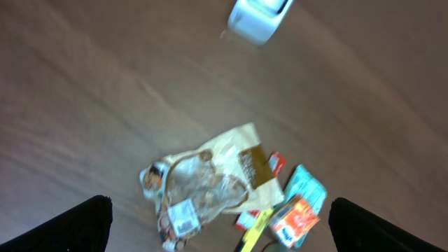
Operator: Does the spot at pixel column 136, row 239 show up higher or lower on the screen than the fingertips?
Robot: Lower.
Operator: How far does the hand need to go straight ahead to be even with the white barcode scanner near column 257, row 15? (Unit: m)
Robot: About 0.388 meters.
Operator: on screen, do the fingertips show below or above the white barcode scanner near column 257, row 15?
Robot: Below.
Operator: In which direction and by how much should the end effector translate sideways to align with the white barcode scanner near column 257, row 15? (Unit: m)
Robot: Right 0.062 meters.
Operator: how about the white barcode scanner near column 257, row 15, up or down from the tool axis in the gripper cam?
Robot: Up.
